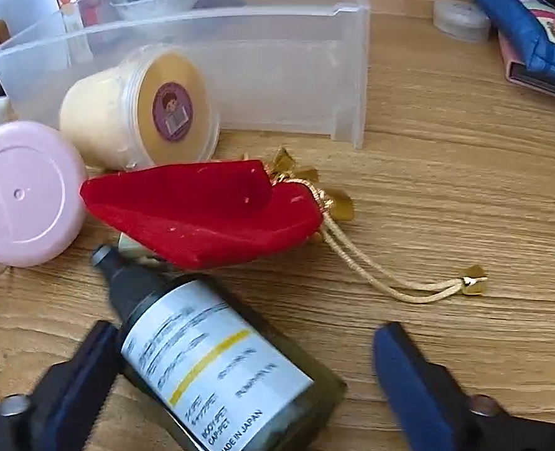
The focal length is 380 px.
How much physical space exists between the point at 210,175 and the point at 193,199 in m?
0.014

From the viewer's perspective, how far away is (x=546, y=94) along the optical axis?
248mm

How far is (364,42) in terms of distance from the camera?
0.158 metres

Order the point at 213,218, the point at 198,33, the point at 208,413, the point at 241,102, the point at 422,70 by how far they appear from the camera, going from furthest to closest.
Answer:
the point at 422,70
the point at 241,102
the point at 198,33
the point at 213,218
the point at 208,413

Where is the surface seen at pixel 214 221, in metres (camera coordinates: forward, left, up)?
(0.118, 0.020, 0.001)

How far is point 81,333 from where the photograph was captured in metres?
0.130

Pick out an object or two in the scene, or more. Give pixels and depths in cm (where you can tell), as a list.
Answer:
- white label (228, 376): 8.3 cm
- clear plastic bin (252, 65)
- cream tub (140, 108): 14.5 cm
- small round tin (461, 18): 30.8 cm
- red velvet pouch (209, 214)
- pink round case (22, 192): 13.1 cm

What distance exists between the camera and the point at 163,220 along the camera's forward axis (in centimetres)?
11.0

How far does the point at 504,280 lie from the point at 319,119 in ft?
0.404

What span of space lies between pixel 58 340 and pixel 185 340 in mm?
74

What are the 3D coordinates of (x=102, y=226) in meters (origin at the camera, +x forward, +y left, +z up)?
(0.171, 0.083, 0.000)

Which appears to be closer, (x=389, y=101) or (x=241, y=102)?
(x=241, y=102)

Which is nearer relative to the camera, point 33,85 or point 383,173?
point 383,173

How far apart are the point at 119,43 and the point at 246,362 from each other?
0.595 feet

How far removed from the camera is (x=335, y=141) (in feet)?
0.679

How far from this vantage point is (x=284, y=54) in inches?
6.80

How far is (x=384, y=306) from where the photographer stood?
0.440 feet

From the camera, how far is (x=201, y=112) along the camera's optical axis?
18.6cm
